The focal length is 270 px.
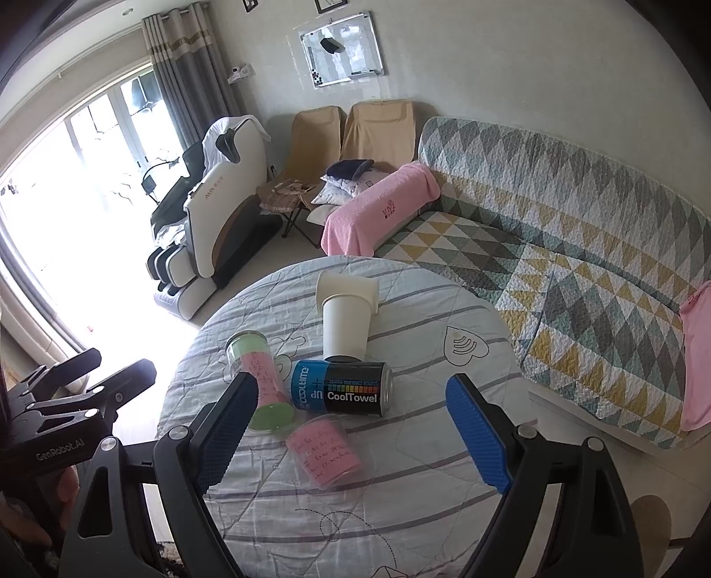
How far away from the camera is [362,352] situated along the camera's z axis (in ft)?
1.136

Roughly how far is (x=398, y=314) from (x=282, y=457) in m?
0.263

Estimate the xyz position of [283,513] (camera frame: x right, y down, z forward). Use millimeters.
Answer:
(-78, 242, 243)

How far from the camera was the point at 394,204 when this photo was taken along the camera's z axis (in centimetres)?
105.4

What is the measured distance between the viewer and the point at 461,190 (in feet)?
3.590

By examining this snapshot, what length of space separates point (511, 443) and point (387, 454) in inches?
9.59

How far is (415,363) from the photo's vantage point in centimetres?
35.0

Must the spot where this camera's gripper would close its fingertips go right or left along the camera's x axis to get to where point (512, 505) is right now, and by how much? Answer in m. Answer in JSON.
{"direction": "right", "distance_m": 0.040}

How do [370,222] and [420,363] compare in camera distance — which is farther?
[370,222]

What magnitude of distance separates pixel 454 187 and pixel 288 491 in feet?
4.144

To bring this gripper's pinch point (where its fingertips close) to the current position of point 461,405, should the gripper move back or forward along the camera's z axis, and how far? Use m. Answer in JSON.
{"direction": "back", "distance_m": 0.026}

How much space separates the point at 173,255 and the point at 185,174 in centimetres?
93.3

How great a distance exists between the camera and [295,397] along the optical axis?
0.303 metres

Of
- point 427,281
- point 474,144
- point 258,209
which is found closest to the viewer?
point 427,281

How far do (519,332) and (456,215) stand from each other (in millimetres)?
693

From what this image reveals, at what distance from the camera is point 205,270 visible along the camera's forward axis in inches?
62.16

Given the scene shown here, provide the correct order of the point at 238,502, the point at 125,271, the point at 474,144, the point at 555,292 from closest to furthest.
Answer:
the point at 238,502 < the point at 555,292 < the point at 474,144 < the point at 125,271

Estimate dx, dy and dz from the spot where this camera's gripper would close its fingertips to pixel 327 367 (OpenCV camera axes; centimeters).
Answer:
(-2.7, 3.5, 18.0)

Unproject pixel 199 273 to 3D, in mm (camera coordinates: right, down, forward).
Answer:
(-960, -197, 1551)

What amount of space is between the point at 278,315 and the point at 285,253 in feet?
4.990

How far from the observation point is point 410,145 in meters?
1.243

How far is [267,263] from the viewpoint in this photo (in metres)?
1.859

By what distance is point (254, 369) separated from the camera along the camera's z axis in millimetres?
323

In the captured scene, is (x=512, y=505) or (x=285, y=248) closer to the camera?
(x=512, y=505)

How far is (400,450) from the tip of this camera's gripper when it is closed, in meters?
0.205

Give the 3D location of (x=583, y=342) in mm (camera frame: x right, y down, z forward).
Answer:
(703, 113, 601)

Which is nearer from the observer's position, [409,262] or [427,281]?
[427,281]
